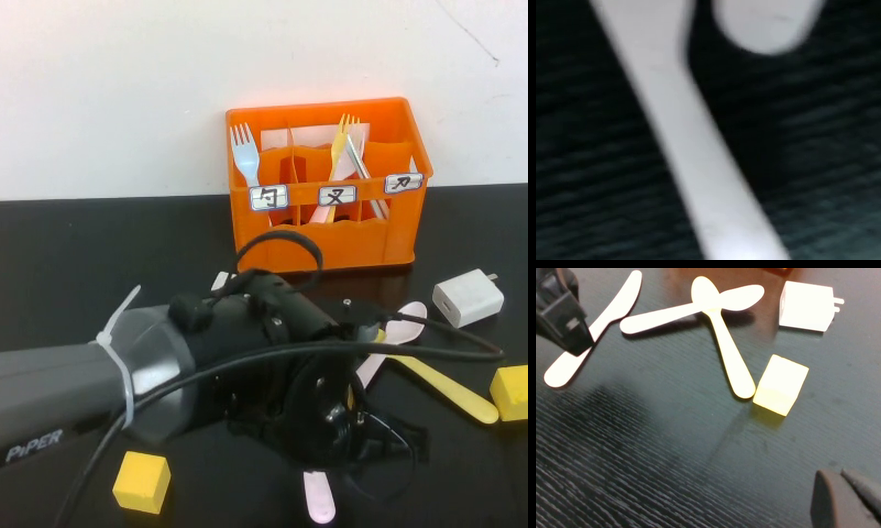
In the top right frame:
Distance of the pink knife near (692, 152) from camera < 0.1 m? no
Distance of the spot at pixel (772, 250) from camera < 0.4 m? yes
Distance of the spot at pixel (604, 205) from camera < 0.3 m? yes
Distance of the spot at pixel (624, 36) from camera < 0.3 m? yes
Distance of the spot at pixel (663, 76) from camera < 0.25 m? yes
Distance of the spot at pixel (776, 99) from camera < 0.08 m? no
